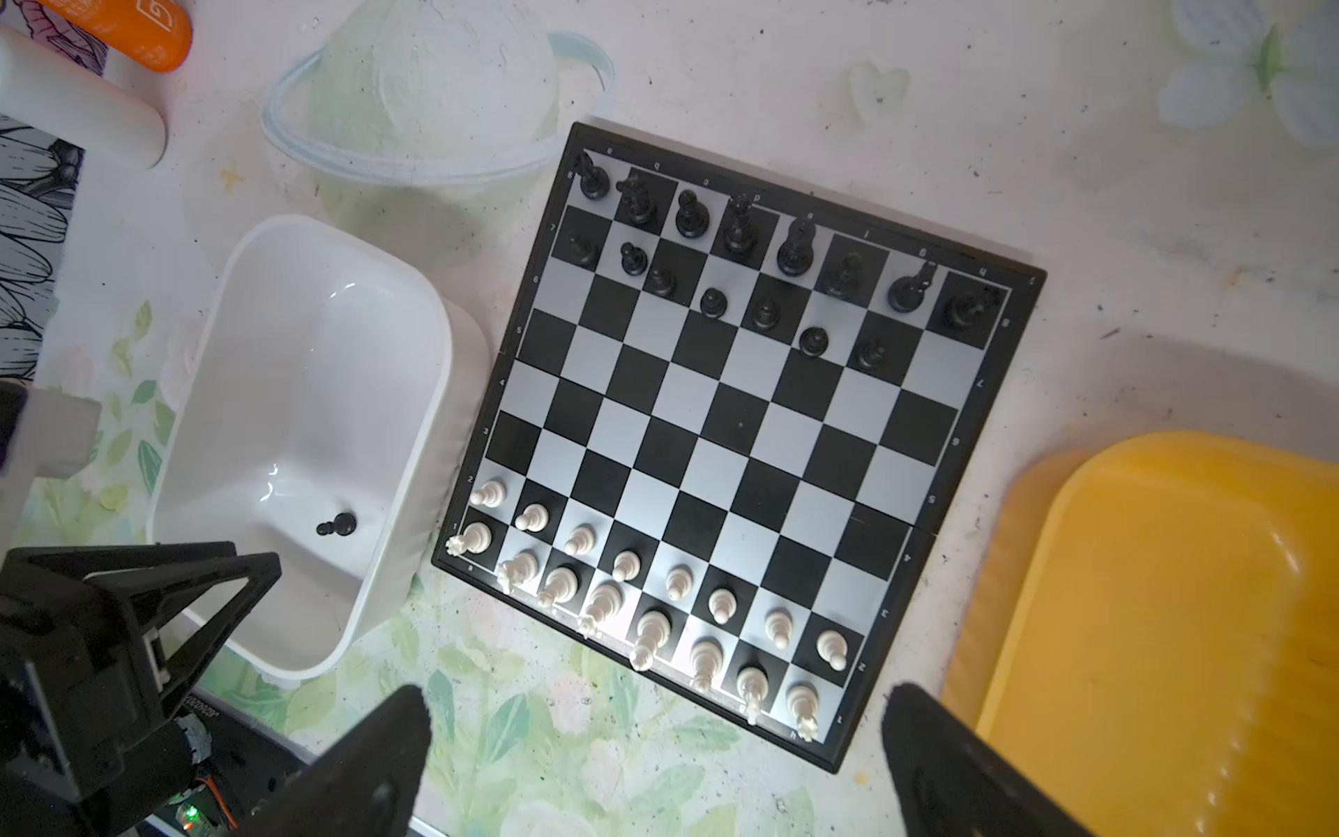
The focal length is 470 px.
[request] Is the board @ [736, 457] narrow enough to fit between gripper fingers opened all the way to 700 millimeters?
[reply] yes
[request] Which way across the photo must the yellow tray @ [1146, 667] be dragged so that it reaches the small black pawn @ [634, 257]? Answer right or left.
[reply] left
[request] Going by the photo, to move the board @ [736, 457] to where the yellow tray @ [1146, 667] is, would you go right or left?
[reply] right
[request] The yellow tray @ [1146, 667] stays where it is. Does the small black pawn @ [634, 257] need to move up or down in the image to get there?
[reply] down
[request] Looking at the picture, is the board @ [736, 457] down or up from the small black pawn @ [634, 257]? Just say which.
[reply] down
